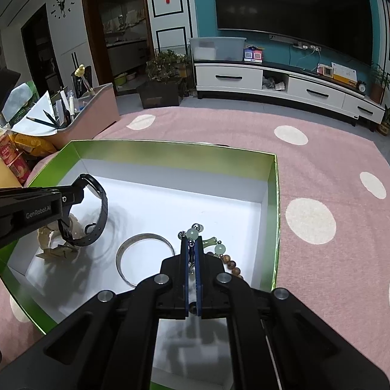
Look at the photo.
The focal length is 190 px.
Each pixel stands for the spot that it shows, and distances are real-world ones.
How far do you reckon the spot at pixel (x=220, y=351) is from the spot at pixel (x=125, y=225)?
roughly 16.8 cm
How much distance separates the camera from the spot at pixel (x=220, y=351)?
roughly 11.1 cm
At what distance from the camera does the spot at pixel (x=288, y=223) appear?
roughly 19.2 cm
Which would the camera see as farther away: the spot at pixel (x=250, y=80) or the spot at pixel (x=322, y=212)?
the spot at pixel (x=250, y=80)
Say the depth of the spot at pixel (x=125, y=225).
roughly 20.5 cm
distance camera the spot at pixel (x=311, y=76)
roughly 111.3 cm
